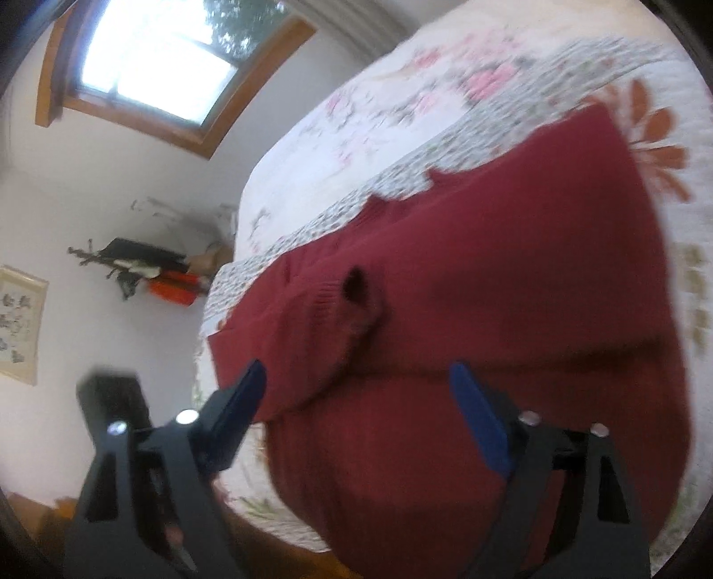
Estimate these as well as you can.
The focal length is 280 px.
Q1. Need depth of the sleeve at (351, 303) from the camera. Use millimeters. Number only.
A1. 217

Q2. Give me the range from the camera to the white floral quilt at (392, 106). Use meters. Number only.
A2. 0.670

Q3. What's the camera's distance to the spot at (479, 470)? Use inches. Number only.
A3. 5.5

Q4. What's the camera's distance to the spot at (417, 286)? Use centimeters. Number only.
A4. 19.5

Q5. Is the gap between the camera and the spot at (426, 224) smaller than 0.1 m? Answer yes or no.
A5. no

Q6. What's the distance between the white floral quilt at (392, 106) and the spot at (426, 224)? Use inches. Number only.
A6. 26.7

